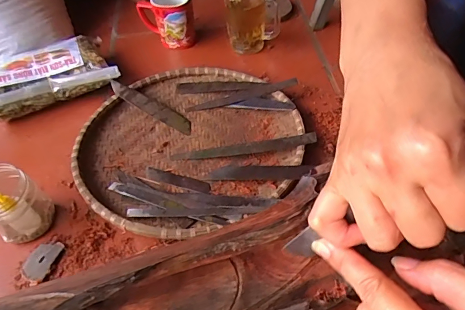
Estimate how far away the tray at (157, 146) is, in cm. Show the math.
Edges: (71, 152), (306, 150)
Real size ~ 36.3 cm
Size in pixels = sqrt((306 - 71)**2 + (152 - 150)**2) = 235 px
Focal length ~ 380 px
Depth = focal length * real size / size in pixels = 380 * 36.3 / 235 = 58.7 cm
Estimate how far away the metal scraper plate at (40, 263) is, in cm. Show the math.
Edges: (57, 241), (31, 283)
Real size ~ 6.2 cm
Size in pixels = sqrt((57 - 31)**2 + (283 - 241)**2) = 49 px
Depth = focal length * real size / size in pixels = 380 * 6.2 / 49 = 48.1 cm
